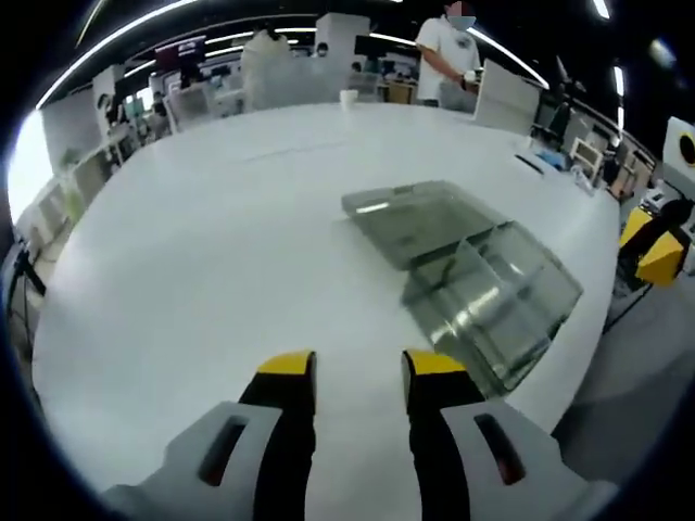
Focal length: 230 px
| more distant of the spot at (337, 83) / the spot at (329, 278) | The spot at (337, 83) |
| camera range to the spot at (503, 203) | 34.1 centimeters |
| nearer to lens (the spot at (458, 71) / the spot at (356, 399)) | The spot at (356, 399) |
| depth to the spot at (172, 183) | 33.9 centimeters |
